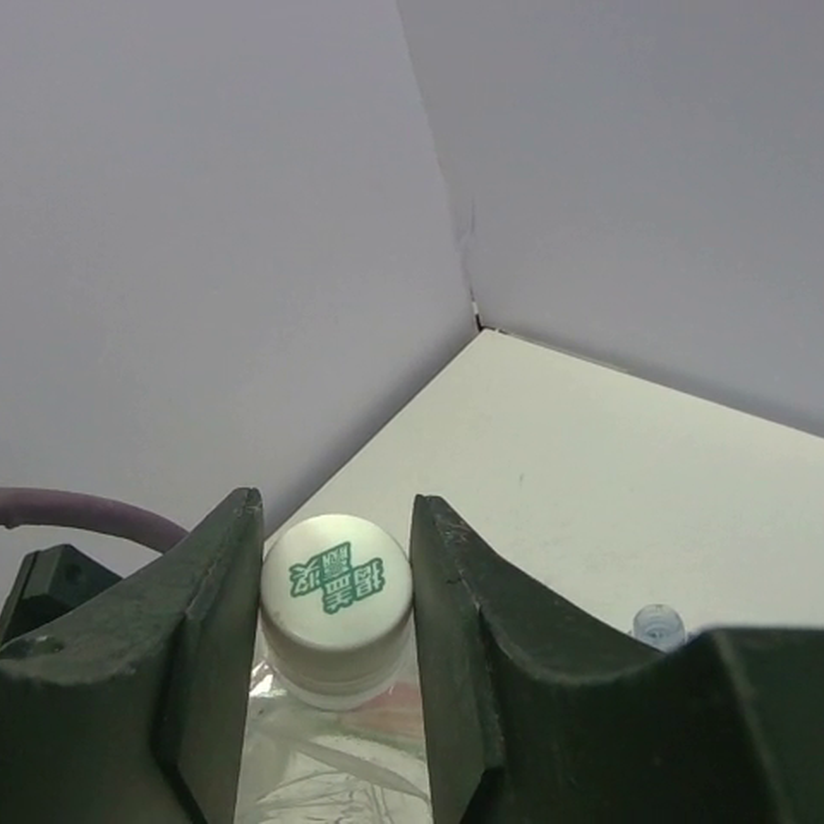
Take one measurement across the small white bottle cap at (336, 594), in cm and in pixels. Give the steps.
True size ≈ 3.5 cm
Opposite edges: (336, 515), (336, 708)
Size in the image = 708 - 515 = 193 px
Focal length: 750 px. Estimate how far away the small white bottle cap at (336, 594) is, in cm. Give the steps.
Depth = focal length · true size / size in the image = 750 · 3.5 / 193 = 13.6 cm
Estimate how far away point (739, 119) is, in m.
0.574
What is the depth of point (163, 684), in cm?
6.9
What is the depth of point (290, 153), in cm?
69.6
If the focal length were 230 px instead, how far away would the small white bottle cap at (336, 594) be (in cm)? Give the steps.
Depth = focal length · true size / size in the image = 230 · 3.5 / 193 = 4.2 cm
